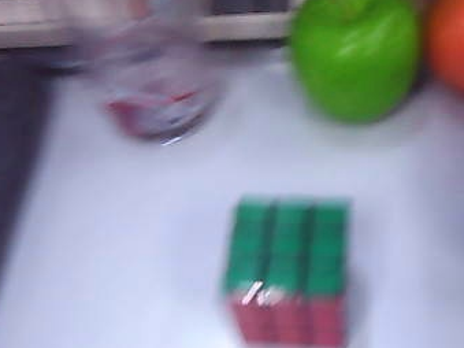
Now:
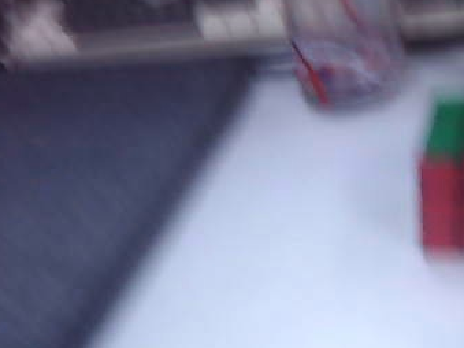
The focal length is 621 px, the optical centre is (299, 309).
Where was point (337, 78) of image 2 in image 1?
[141, 114]
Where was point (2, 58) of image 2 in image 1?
out of view
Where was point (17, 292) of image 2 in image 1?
out of view
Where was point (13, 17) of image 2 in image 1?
out of view
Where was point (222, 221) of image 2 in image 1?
[36, 302]
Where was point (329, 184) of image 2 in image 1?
[145, 248]
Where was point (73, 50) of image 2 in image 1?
out of view
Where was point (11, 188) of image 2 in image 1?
out of view
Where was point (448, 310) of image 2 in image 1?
out of view
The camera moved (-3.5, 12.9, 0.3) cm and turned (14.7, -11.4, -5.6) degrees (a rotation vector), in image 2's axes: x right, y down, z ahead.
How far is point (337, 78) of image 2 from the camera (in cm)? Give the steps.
In image 1: (141, 114)
Lens distortion: small
With the camera's turn undone = (141, 114) rotated by (-14.7, 11.4, 5.6) degrees = (283, 275)
Parallax in y = 275 - 78 = 197 px
Pixels from centre = 275 - 309 = -34 px
Depth = (focal length * move down - pixels from centre * move ahead) / parallax = (621 * 12.9 - (-34) * 0.3) / 197 = (8010.9 - (-10.2)) / 197 = 8021.1 / 197 = 40.7 cm
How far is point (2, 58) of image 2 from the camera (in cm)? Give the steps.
In image 1: out of view, so can't triangulate
Depth by eye ~ 55.0 cm
